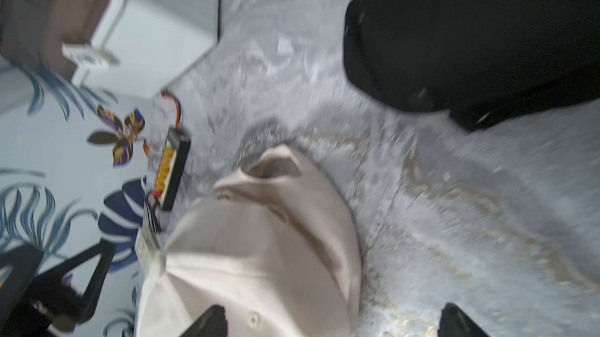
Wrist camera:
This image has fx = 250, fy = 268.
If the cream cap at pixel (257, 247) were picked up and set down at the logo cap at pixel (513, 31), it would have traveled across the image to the right.
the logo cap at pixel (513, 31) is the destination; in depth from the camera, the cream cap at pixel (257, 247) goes closer
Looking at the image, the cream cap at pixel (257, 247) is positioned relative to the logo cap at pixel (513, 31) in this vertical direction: down.
